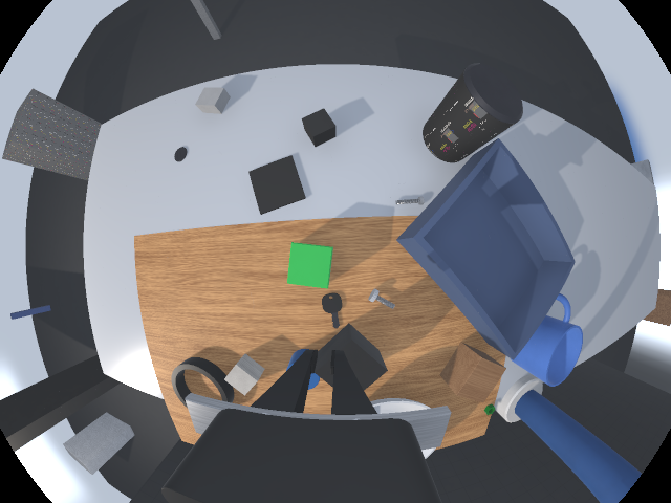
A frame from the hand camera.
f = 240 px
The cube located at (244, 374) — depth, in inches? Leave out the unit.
9.0
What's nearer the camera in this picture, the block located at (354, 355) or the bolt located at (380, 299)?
block
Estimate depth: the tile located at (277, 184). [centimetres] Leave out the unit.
25.3
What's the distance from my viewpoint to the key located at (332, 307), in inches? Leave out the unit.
10.1
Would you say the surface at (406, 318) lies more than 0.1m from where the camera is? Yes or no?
yes
